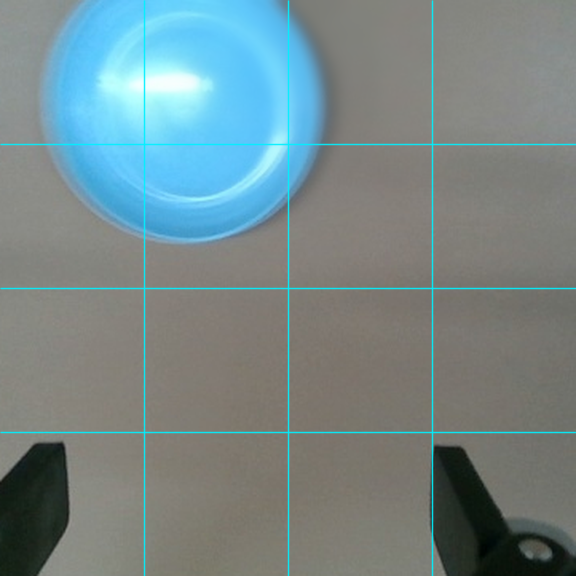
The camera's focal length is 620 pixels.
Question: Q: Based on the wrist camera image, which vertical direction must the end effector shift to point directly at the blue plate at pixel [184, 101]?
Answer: up

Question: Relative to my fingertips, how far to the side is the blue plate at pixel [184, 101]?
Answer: left 2.7 inches

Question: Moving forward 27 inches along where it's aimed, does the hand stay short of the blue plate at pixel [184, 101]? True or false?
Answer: false

